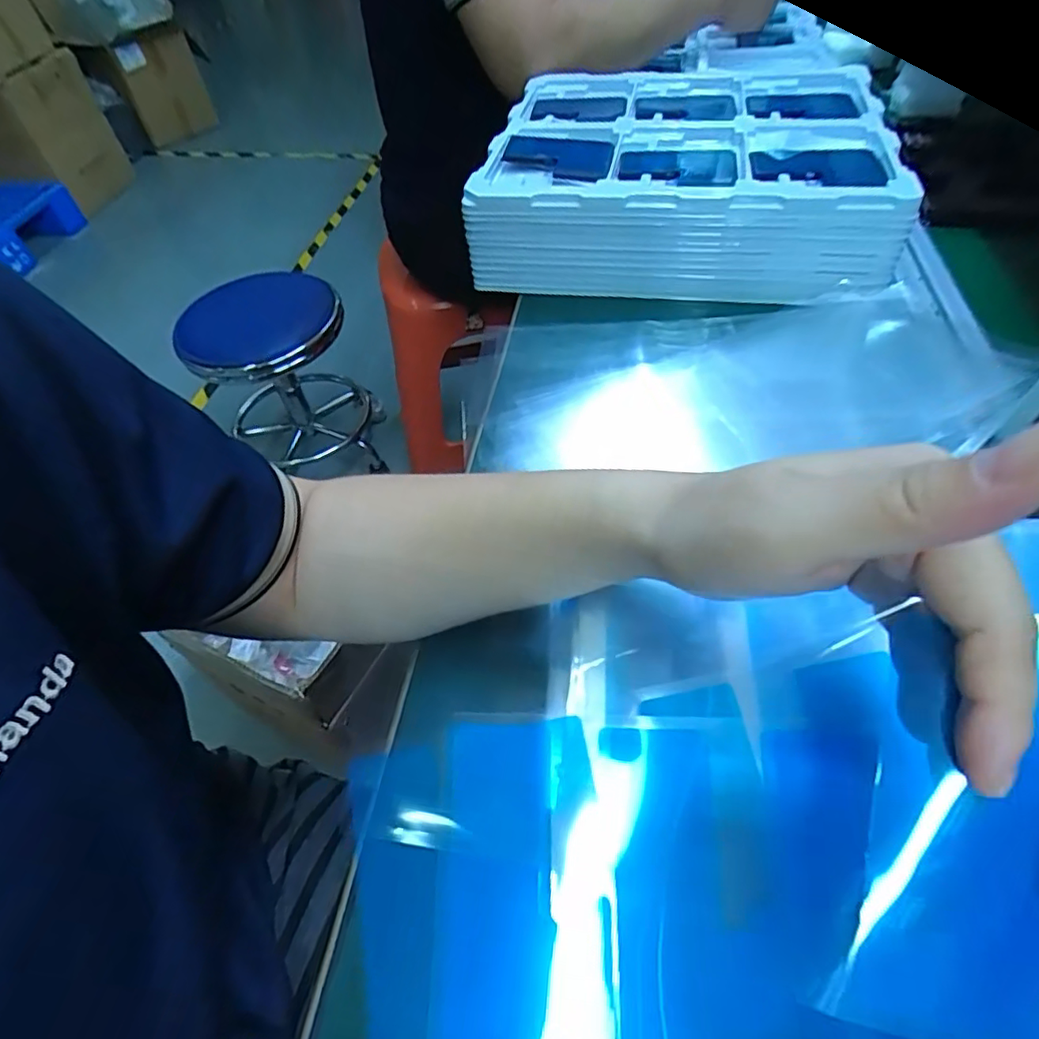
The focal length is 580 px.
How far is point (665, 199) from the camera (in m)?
0.475
